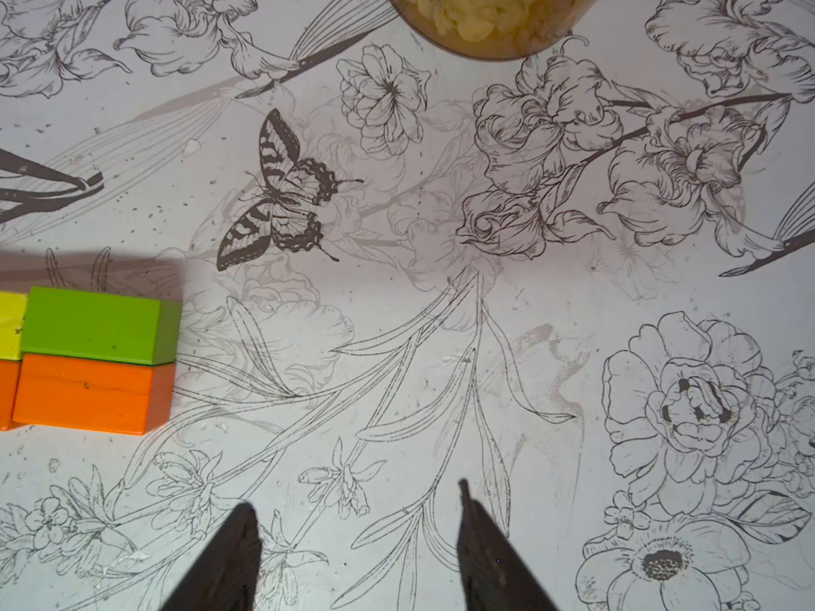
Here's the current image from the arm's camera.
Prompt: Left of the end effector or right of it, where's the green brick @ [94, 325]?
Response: Left

